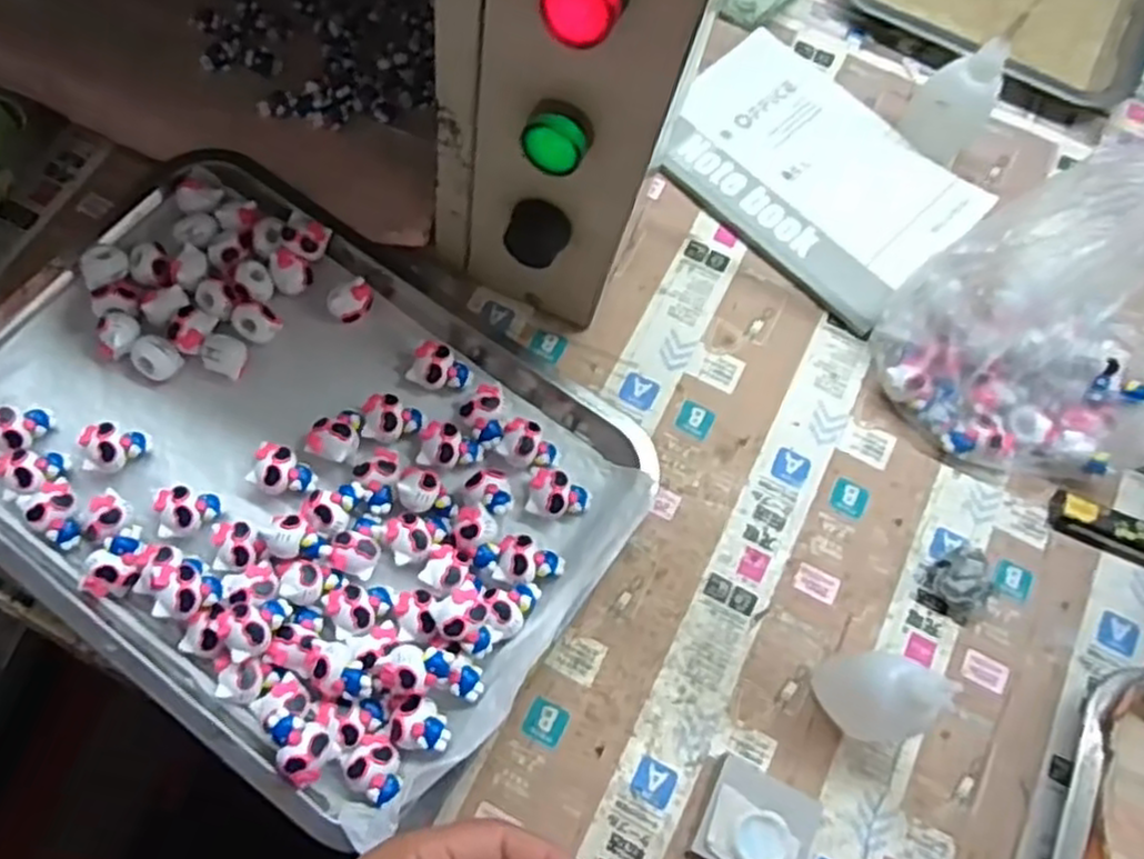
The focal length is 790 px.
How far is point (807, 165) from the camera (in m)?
0.511
